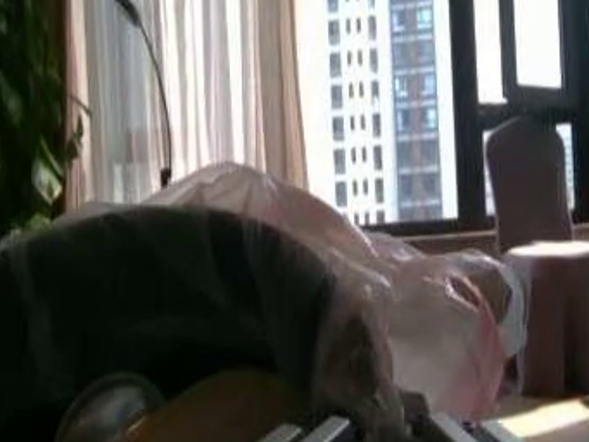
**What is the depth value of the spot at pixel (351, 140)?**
The depth is 2.95 m.

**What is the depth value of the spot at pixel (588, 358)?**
The depth is 2.08 m.

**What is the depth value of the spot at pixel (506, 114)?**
The depth is 2.84 m.

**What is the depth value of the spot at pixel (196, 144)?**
The depth is 2.87 m.

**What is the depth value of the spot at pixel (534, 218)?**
The depth is 2.56 m.

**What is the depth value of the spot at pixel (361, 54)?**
The depth is 2.95 m.

